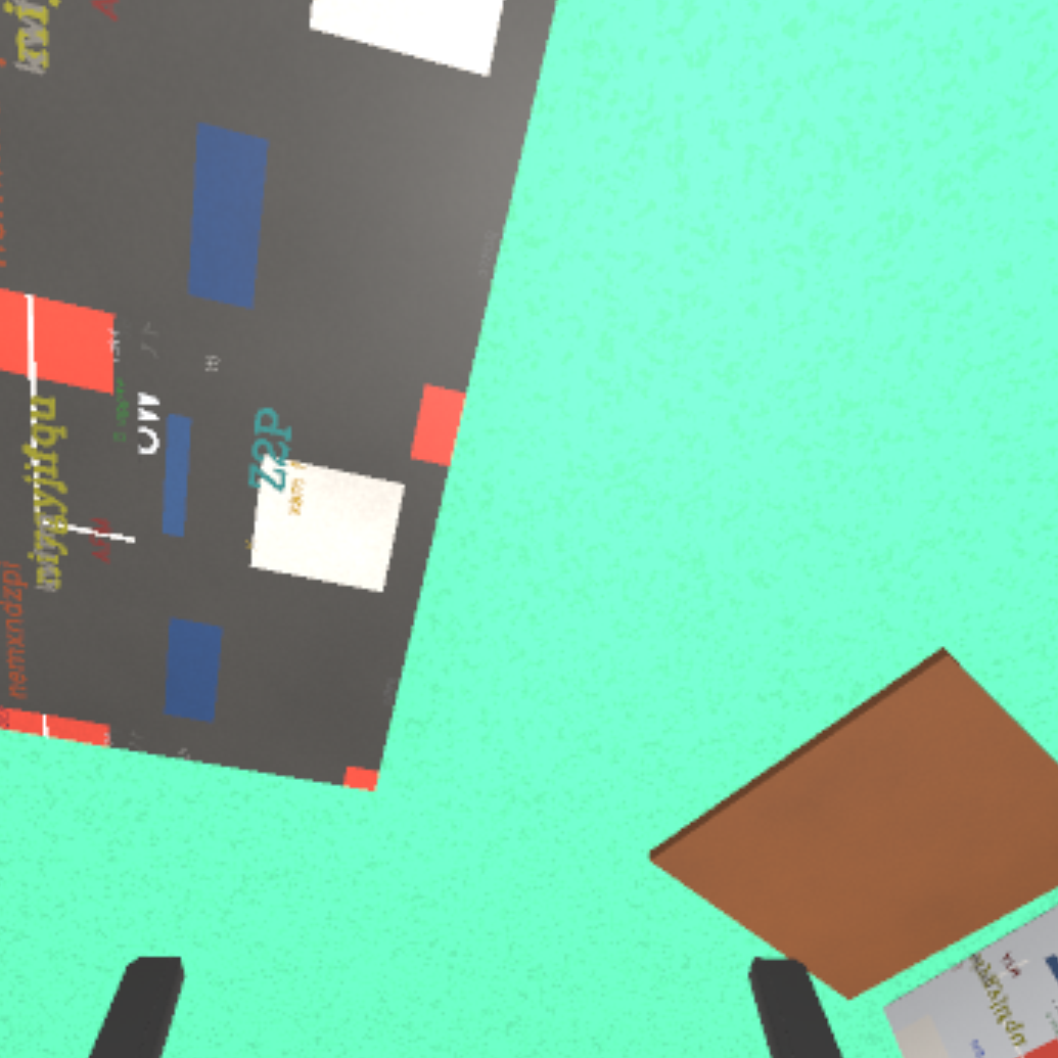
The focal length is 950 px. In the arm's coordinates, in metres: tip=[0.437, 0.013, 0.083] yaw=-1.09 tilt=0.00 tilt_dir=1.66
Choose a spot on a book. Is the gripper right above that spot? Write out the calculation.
Book: pixel (1, 308)
Going straight down, the gripper lands at: (468, 729)
Error right in the image ≈ -0.061 m
Error up in the image ≈ 0.078 m
Image right, in the arm's axes = (cos(yaw), sin(yaw)) = (cos(-1.09), sin(-1.09)) = (0.462, -0.887)
Image up, in the arm's axes = (-sin(yaw), cos(yaw)) = (0.887, 0.462)
Move = error right * image right + error up * image up = -0.061 * (0.462, -0.887) + 0.078 * (0.887, 0.462) = (0.041, 0.090) m
Goal = tip + move = (0.437, 0.013) + (0.041, 0.090) = (0.478, 0.103) m
Distance to move = sqrt(0.041^2 + 0.090^2) = 0.099 m
Lined up (within 0.02 m)? 0.099 >= 0.02, so no
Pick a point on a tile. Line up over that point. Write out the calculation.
Tile: pixel (893, 832)
Going straight down, the gripper lands at: (468, 729)
Error right in the image ≈ 0.084 m
Error up in the image ≈ -0.025 m
Image right, in the arm's axes = (cos(yaw), sin(yaw)) = (cos(-1.09), sin(-1.09)) = (0.462, -0.887)
Image up, in the arm's axes = (-sin(yaw), cos(yaw)) = (0.887, 0.462)
Move = error right * image right + error up * image up = 0.084 * (0.462, -0.887) + (-0.025) * (0.887, 0.462) = (0.017, -0.086) m
Goal = tip + move = (0.437, 0.013) + (0.017, -0.086) = (0.454, -0.073) m
Distance to move = sqrt(0.017^2 + (-0.086)^2) = 0.088 m
Already lined up (within 0.02 m)? 0.088 >= 0.02, so no
